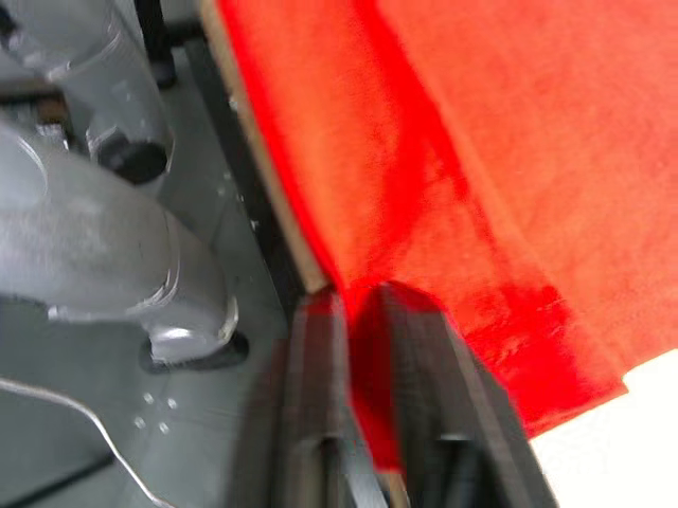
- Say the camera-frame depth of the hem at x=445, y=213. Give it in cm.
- About 10.5 cm
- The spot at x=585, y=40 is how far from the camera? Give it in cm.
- About 13.2 cm
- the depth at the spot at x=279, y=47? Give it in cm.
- About 11.4 cm
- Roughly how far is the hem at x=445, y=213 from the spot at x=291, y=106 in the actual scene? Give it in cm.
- About 4.8 cm
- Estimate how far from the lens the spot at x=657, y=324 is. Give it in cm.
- About 10.7 cm
